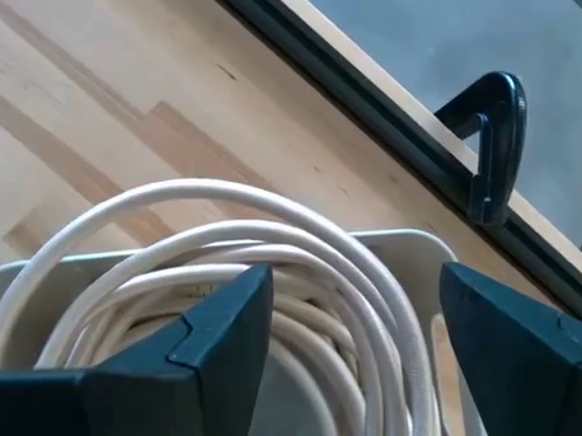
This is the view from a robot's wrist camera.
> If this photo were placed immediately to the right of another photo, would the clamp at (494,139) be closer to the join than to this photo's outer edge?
no
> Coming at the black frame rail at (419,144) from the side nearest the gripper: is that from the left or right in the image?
left
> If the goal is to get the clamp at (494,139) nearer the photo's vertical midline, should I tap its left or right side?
right
